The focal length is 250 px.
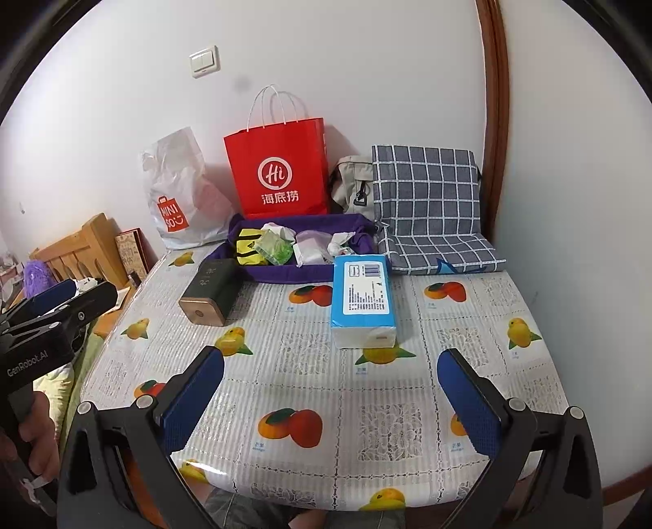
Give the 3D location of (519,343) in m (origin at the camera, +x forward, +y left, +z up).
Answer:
(0.316, -0.308, -0.109)

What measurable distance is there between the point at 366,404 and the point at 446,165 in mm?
524

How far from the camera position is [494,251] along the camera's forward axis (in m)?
0.464

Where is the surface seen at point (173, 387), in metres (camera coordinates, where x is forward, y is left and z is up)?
(0.071, 0.056, -0.040)

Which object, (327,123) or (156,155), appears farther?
(327,123)

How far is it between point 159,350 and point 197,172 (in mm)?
407

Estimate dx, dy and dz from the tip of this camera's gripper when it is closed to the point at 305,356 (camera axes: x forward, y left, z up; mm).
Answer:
(226, 38, -81)

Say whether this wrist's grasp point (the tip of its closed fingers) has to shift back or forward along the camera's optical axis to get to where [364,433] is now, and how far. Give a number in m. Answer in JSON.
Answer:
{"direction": "forward", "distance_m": 0.131}

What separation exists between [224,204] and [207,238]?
0.102 meters

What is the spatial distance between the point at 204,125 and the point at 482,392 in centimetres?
81.4

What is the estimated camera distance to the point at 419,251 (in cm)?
49.2

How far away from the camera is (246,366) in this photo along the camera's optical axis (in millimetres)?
347

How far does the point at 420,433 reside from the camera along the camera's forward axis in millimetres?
250

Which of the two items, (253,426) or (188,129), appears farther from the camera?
(188,129)

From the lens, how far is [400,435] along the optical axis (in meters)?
0.252

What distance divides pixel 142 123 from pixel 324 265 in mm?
783

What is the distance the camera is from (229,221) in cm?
63.1

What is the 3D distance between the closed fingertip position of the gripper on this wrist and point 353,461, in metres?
0.208

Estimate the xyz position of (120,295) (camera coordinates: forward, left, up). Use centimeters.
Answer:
(77.5, 88.5, -7.8)

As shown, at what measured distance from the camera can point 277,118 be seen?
1.875 feet

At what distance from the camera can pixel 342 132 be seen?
0.596m

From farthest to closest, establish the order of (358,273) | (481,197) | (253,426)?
1. (481,197)
2. (358,273)
3. (253,426)

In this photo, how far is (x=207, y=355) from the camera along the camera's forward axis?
0.093m

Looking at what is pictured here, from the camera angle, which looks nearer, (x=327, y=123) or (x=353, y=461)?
(x=353, y=461)

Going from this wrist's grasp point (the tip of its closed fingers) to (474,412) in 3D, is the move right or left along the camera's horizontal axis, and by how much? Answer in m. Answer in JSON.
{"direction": "right", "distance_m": 0.051}

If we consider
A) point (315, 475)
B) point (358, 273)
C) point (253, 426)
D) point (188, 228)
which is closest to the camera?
point (315, 475)

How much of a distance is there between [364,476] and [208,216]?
62.6 centimetres
